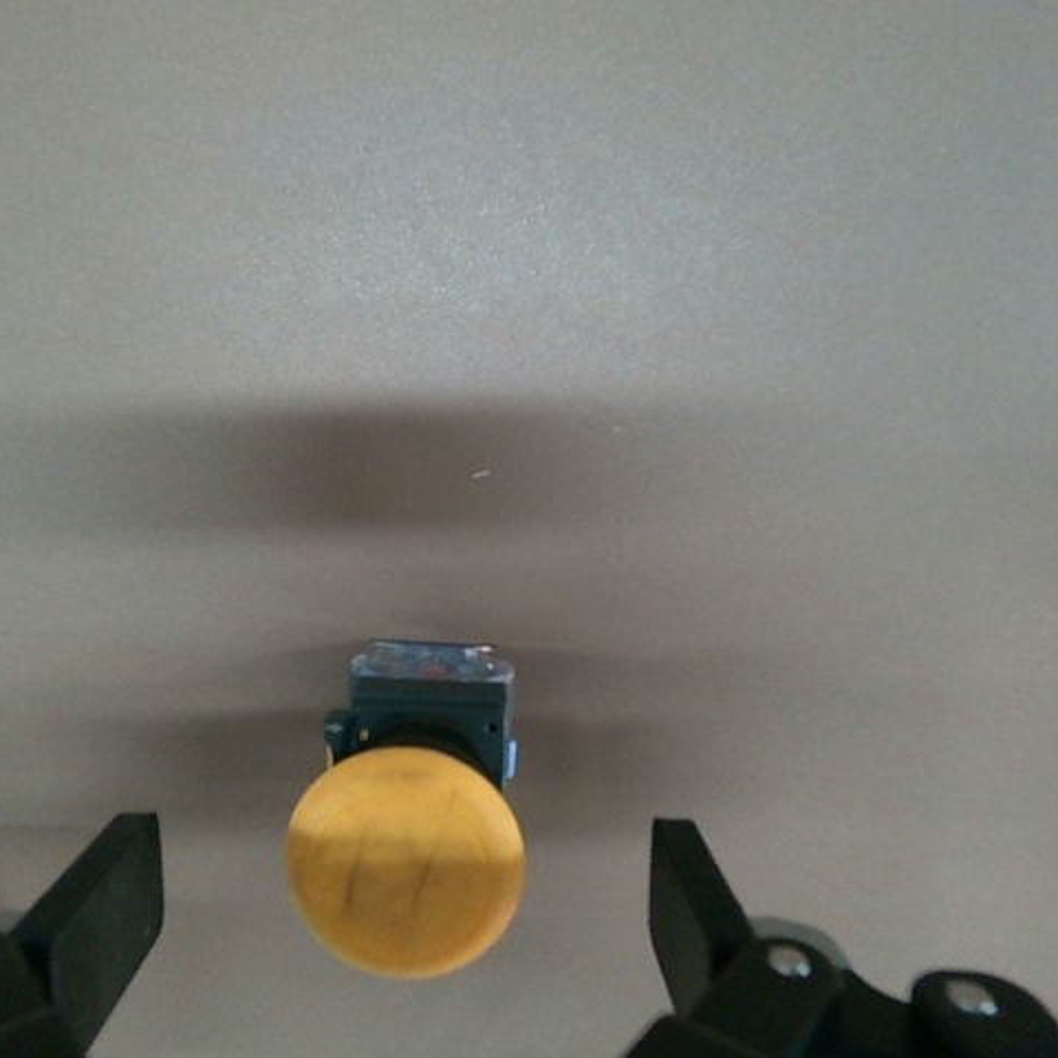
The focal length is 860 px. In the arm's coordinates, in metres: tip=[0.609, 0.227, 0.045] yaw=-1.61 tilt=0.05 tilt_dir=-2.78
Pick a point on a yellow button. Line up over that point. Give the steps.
Yellow button: at (404, 838)
Going straight down, the gripper lands at: (414, 842)
Offset right in the image ≈ -0.001 m
Offset up in the image ≈ 0.017 m
Image right, in the arm's axes = (cos(yaw), sin(yaw)) = (cos(-1.61), sin(-1.61)) = (-0.039, -0.999)
Image up, in the arm's axes = (-sin(yaw), cos(yaw)) = (0.999, -0.039)
Move = offset right * image right + offset up * image up = -0.001 * (-0.039, -0.999) + 0.017 * (0.999, -0.039) = (0.017, 0.000) m
Goal = tip + move = (0.609, 0.227) + (0.017, 0.000) = (0.626, 0.227) m
Length of the move = sqrt(0.017^2 + 0.000^2) = 0.017 m
Lined up already (within 0.02 m)? 0.017 < 0.02, so yes
